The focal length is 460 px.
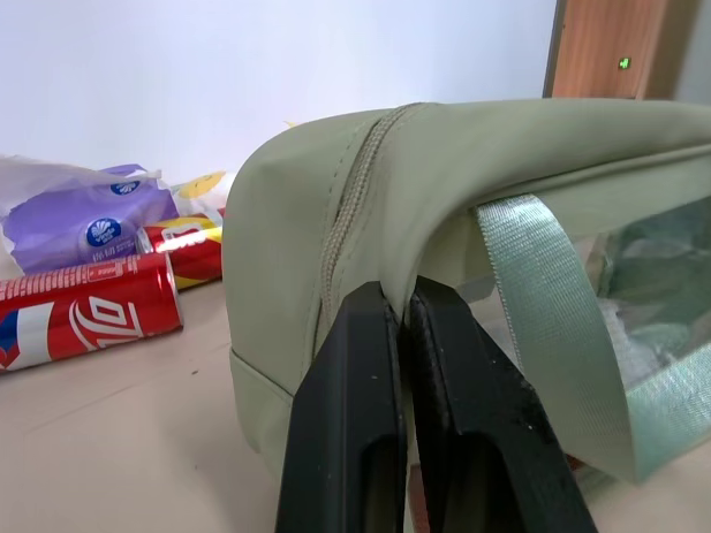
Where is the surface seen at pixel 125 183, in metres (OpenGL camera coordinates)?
(-0.174, 0.063, -0.342)

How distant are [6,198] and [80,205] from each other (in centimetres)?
5.5

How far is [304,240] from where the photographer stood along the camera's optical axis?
0.398ft

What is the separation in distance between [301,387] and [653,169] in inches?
4.96

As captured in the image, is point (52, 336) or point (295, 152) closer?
point (295, 152)

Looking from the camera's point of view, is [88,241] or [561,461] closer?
[561,461]

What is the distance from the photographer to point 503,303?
0.354ft

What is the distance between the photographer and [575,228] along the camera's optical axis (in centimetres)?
11.7

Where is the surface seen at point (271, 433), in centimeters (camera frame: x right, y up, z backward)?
(-2.9, -5.8, -15.8)

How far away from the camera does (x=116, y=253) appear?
0.33 meters

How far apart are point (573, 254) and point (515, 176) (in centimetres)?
2.2

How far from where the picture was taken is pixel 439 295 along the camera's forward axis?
0.09 m

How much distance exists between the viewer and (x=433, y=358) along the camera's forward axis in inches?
2.67

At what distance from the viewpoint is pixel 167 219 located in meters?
0.35

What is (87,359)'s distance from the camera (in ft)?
0.94

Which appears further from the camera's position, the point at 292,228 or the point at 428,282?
the point at 292,228

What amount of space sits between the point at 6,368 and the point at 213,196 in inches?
7.51

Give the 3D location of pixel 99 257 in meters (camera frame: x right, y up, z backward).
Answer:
(-0.183, 0.007, -0.323)

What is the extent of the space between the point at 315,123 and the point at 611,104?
0.08 meters

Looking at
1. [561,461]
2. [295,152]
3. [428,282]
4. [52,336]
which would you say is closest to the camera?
[561,461]

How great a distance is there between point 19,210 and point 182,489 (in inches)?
10.27

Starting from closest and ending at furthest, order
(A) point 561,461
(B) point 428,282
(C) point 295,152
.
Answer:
(A) point 561,461 < (B) point 428,282 < (C) point 295,152

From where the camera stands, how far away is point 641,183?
13.1 centimetres
